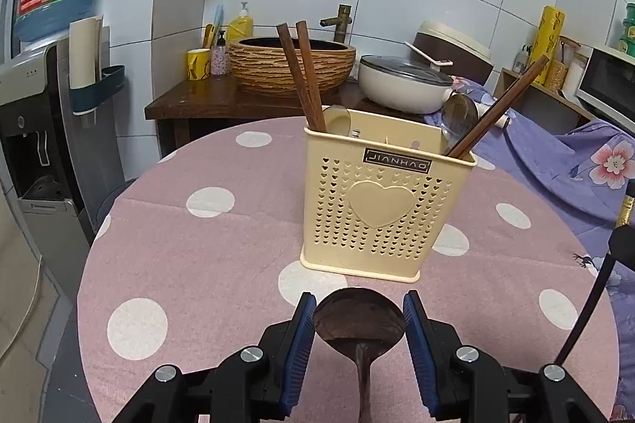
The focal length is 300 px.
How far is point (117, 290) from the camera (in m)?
0.230
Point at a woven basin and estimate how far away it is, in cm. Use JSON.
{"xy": [257, 68], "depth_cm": 66.2}
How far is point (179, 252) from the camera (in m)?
0.292
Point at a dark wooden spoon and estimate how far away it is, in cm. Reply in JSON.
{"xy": [360, 318], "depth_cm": 12.1}
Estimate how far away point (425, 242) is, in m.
0.290
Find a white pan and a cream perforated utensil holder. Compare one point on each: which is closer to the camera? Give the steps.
White pan: at (406, 84), depth ≈ 71.6 cm
Cream perforated utensil holder: at (386, 212), depth ≈ 26.4 cm
Comparison: 26.4 < 71.6
Closer to the camera: cream perforated utensil holder
